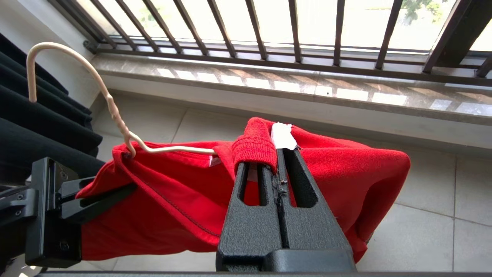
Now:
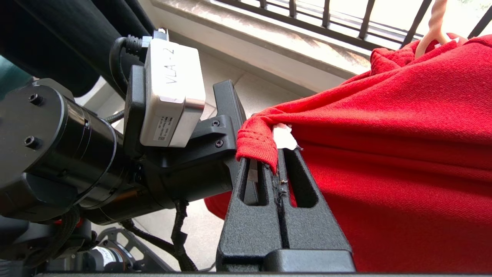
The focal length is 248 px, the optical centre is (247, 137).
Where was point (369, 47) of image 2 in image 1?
[272, 65]
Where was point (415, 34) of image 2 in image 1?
[299, 47]
